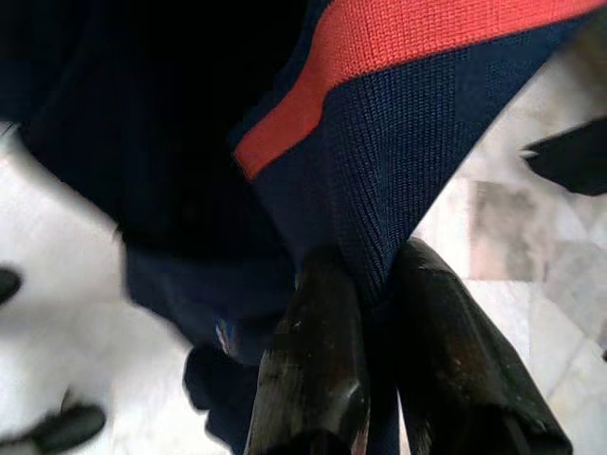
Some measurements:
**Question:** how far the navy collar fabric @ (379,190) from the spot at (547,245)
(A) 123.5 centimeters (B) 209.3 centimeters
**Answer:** (A) 123.5 centimeters

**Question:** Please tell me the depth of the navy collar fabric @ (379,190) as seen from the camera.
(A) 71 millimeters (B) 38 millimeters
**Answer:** (A) 71 millimeters

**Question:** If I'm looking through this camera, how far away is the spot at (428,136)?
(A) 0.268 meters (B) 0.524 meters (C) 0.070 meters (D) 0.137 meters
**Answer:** (C) 0.070 meters

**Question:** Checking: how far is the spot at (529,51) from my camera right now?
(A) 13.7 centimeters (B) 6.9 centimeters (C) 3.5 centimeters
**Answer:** (B) 6.9 centimeters

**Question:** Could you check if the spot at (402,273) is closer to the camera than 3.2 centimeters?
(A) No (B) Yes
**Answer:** (A) No

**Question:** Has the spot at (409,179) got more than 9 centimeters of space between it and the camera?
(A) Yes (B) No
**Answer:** (B) No

